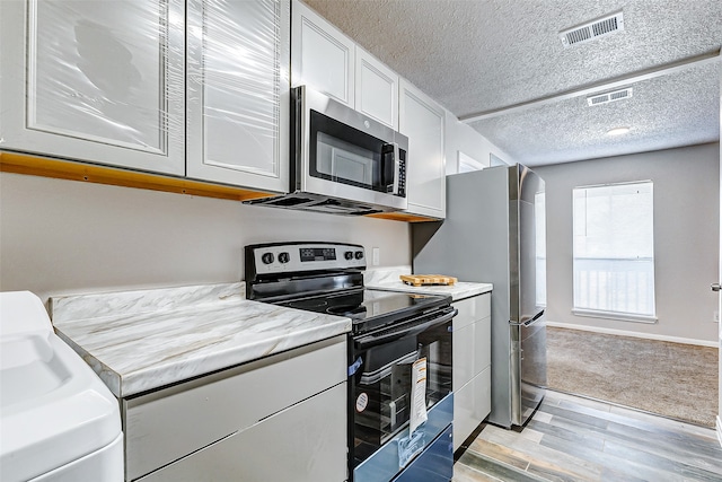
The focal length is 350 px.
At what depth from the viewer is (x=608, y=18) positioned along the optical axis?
1.80 m

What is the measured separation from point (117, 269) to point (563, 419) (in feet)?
9.25

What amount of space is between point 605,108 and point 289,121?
2.94 m

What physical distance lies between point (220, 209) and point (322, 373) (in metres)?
0.87

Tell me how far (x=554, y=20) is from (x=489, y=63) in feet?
1.56

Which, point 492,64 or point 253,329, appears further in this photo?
point 492,64

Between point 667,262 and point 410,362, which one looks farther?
point 667,262

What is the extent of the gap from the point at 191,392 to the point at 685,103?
398 cm

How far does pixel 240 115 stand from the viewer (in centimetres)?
127

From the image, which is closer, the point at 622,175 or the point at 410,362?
the point at 410,362

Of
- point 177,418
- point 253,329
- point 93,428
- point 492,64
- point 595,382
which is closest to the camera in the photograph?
point 93,428

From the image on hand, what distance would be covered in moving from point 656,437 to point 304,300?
237cm

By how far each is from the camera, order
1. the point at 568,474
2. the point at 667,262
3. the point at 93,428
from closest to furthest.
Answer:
1. the point at 93,428
2. the point at 568,474
3. the point at 667,262

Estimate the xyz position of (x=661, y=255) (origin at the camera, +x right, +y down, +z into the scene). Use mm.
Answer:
(3682, 180, 4309)

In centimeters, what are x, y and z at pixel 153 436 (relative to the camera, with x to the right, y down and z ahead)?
(-42, 40, 71)

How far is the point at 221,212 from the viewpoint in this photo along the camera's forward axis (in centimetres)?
155

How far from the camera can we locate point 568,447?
6.93 ft

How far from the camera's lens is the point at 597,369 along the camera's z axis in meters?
3.35

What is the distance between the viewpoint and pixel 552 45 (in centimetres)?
206

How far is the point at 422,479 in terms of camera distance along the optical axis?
1562mm

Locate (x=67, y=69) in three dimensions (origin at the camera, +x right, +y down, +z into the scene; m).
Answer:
(-0.74, -0.43, 0.88)

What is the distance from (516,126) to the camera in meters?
3.50

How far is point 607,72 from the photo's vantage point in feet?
7.85
